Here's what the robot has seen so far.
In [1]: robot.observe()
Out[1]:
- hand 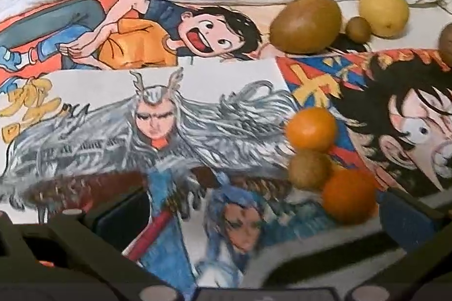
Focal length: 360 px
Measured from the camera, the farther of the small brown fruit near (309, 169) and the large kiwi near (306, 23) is the large kiwi.
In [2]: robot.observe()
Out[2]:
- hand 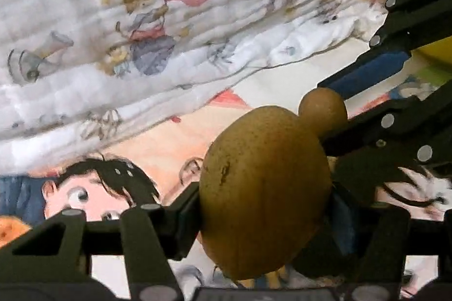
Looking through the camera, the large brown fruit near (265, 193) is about 12.6 centimetres away.
